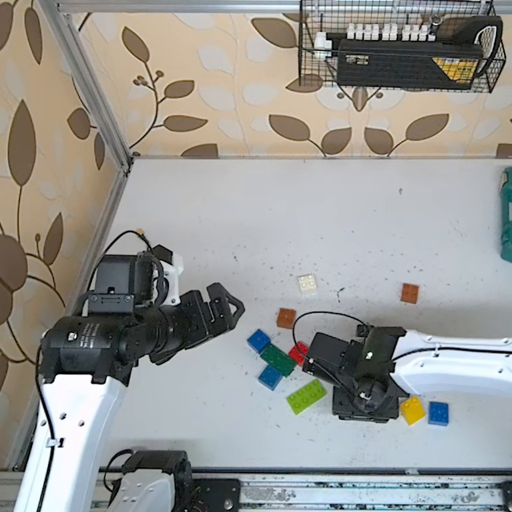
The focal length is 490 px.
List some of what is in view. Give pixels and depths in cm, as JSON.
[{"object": "black box in basket", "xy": [461, 50], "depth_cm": 83.6}, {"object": "blue lego brick", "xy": [439, 413], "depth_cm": 82.8}, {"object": "blue lego brick", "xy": [258, 340], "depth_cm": 91.5}, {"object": "blue lego brick", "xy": [270, 376], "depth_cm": 87.2}, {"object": "dark green lego brick", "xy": [279, 360], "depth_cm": 89.8}]
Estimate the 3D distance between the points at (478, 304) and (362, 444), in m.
0.36
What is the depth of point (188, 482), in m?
0.68
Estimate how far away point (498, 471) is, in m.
0.80
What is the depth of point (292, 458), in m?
0.81
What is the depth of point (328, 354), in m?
0.67
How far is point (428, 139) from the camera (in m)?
1.22
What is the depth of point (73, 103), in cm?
106.5
